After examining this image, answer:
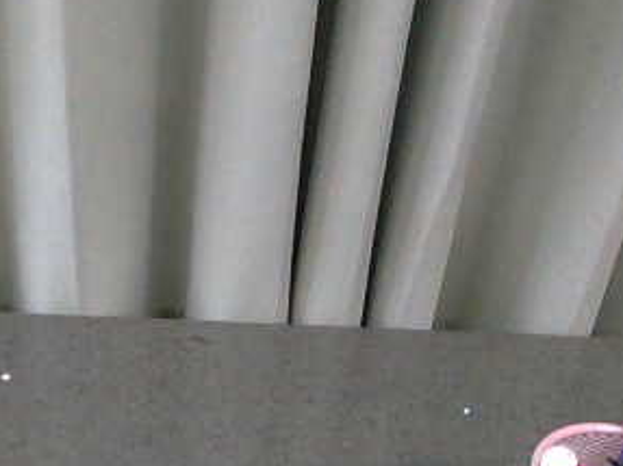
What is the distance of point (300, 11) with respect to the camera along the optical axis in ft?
1.81

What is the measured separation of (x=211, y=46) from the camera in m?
0.58

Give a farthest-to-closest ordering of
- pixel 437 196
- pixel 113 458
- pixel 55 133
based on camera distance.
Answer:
pixel 437 196
pixel 55 133
pixel 113 458

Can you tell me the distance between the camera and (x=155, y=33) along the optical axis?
0.57m

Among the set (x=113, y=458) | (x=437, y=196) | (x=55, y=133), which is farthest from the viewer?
(x=437, y=196)

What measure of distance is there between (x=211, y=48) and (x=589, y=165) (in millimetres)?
278

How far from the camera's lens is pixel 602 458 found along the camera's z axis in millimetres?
434

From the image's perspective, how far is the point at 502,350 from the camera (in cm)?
67.8

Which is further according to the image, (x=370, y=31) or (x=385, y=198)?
(x=385, y=198)

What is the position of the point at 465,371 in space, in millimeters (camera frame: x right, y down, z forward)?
(109, 101, 645)

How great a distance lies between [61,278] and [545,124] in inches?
14.40

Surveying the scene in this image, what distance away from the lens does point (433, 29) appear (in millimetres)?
590

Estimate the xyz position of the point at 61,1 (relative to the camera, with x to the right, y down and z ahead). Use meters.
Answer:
(-0.152, -0.141, 0.523)

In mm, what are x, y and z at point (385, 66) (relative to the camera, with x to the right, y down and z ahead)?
(45, -106, 581)

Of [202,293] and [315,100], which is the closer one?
[315,100]

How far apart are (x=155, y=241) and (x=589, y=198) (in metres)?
0.32

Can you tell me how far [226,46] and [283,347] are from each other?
219 mm

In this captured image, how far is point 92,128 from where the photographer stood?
22.49 inches

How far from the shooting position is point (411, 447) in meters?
0.56

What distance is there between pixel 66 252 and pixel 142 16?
0.572 feet

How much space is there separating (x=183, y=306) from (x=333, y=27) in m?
0.24

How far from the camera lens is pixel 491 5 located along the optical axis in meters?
0.57
